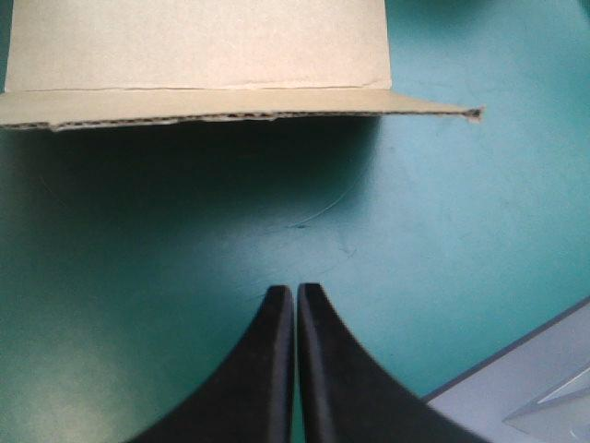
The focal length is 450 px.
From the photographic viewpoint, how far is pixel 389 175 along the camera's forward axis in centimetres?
20.7

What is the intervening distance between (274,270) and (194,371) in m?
0.051

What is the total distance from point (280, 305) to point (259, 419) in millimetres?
40

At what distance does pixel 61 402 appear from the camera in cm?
18.0

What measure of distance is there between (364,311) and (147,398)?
9.4cm

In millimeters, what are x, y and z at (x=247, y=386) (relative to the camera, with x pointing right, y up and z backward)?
(-7, -30, -72)

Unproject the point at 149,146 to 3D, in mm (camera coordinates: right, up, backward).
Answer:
(-63, 23, -204)

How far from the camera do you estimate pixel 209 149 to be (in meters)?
0.205

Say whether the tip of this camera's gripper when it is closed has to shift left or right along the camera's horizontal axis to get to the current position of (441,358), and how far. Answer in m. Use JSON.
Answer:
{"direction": "right", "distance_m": 0.061}

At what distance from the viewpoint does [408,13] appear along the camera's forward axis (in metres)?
0.225

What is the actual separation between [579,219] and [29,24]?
0.265 m

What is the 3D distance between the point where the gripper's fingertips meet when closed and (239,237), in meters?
0.082

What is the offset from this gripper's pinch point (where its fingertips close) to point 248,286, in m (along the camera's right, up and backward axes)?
(-0.020, -0.006, -0.073)

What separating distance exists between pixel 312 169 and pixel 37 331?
0.432ft

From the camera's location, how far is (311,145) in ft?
0.682

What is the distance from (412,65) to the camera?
219mm

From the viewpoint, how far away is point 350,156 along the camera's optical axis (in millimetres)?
208

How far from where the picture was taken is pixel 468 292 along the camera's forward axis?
197 mm

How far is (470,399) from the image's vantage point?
0.188m

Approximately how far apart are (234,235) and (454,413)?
116 mm

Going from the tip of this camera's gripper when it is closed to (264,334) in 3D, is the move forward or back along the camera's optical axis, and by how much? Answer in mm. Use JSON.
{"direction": "back", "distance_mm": 30}

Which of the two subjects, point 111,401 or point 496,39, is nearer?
point 111,401

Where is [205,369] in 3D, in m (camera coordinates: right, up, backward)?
(-0.035, -0.069, -0.185)
